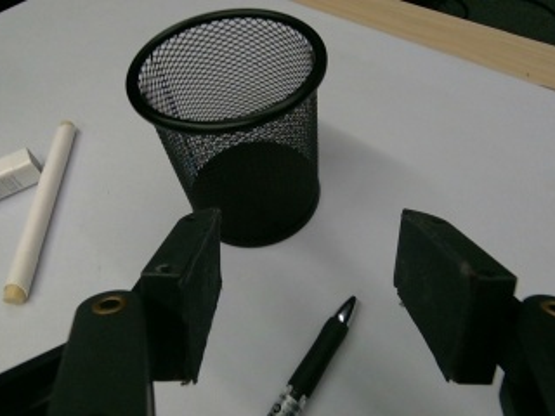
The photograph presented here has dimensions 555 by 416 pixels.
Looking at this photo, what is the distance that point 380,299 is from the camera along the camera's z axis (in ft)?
0.66

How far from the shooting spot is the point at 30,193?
0.26 metres

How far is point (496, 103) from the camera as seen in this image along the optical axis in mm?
279

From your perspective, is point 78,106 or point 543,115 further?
point 78,106

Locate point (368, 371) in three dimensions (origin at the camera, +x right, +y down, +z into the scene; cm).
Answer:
(4.4, 7.9, 18.2)

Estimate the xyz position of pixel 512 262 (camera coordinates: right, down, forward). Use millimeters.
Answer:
(129, 30, 208)

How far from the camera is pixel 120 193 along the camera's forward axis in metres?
0.26

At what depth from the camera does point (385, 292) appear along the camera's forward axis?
203mm

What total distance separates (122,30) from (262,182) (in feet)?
0.98

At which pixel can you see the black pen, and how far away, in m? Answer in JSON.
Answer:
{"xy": [318, 359], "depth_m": 0.177}

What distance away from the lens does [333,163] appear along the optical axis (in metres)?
0.26

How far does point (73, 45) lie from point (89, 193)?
20.1cm

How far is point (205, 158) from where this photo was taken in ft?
0.55

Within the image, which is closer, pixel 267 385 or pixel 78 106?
pixel 267 385

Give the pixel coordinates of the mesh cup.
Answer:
(229, 111)

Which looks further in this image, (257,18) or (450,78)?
(450,78)

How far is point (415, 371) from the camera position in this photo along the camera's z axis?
7.08 inches

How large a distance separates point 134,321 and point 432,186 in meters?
0.22

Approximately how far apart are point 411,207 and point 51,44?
0.38m
